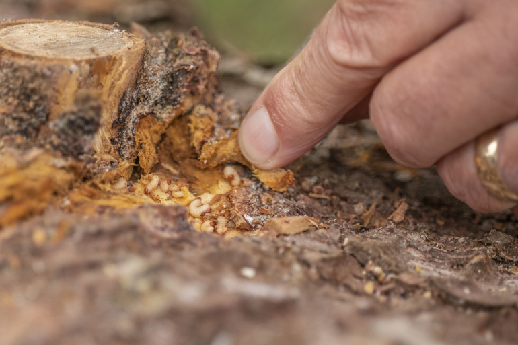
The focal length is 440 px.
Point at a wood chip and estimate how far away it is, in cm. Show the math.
Position in the image: (290, 225)
Opposite edges: (264, 225), (315, 224)
Size in pixels = √((315 − 264)² + (225 − 224)²) = 51 px
True size ≈ 1.4 cm
Distance = focal length × true size ÷ size in pixels = 440 × 1.4 ÷ 51 = 12.1 cm
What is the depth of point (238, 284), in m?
0.09
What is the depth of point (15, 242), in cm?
9.6
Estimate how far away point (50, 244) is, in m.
0.10
